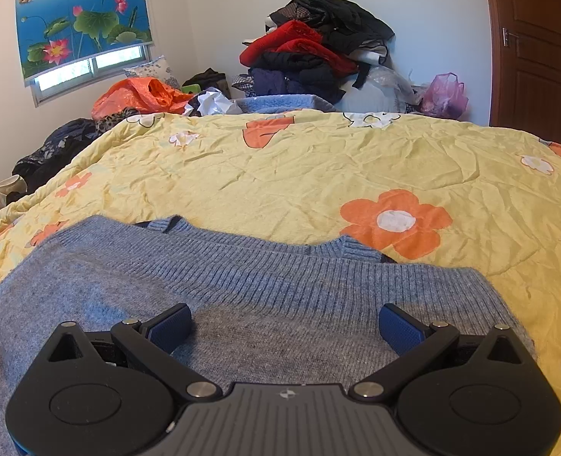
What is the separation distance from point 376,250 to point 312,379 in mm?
105

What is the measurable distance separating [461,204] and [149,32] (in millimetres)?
2811

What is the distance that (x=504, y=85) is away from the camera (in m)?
1.33

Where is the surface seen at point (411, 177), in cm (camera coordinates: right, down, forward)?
(13.9, -5.5, 27.8)

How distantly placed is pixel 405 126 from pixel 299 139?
17.0 centimetres

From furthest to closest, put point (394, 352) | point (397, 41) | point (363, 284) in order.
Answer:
point (397, 41) → point (363, 284) → point (394, 352)

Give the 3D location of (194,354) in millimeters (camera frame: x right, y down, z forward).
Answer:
(-37, 54, 109)

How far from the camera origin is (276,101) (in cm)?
75.7

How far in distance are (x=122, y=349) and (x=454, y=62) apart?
7.406 ft

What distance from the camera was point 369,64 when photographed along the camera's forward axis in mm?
1489

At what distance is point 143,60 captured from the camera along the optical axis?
200.3 centimetres

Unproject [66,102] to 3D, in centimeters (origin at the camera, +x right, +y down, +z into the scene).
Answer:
(-160.7, -95.8, 152.9)

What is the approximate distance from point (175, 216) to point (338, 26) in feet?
5.82

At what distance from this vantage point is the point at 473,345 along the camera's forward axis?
70 millimetres

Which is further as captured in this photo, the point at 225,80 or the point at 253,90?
the point at 225,80

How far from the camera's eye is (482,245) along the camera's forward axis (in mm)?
174

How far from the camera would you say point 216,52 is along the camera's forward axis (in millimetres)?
2345

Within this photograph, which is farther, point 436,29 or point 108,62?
point 108,62

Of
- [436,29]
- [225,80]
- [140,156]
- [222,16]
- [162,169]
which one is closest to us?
[162,169]

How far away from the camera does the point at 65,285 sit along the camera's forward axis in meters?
0.15

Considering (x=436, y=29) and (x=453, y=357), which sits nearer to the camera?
(x=453, y=357)

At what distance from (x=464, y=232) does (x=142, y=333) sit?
222 millimetres

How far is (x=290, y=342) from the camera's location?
11.5 centimetres
